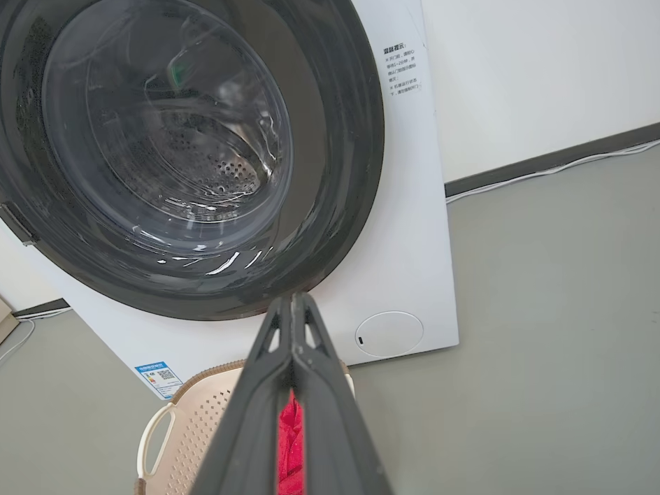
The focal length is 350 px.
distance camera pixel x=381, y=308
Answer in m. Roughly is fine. 0.55
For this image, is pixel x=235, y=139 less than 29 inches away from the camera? yep
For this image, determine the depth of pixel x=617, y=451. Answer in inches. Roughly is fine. 18
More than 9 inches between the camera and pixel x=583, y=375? yep
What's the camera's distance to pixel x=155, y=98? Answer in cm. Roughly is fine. 39
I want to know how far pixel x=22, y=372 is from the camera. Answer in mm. 999
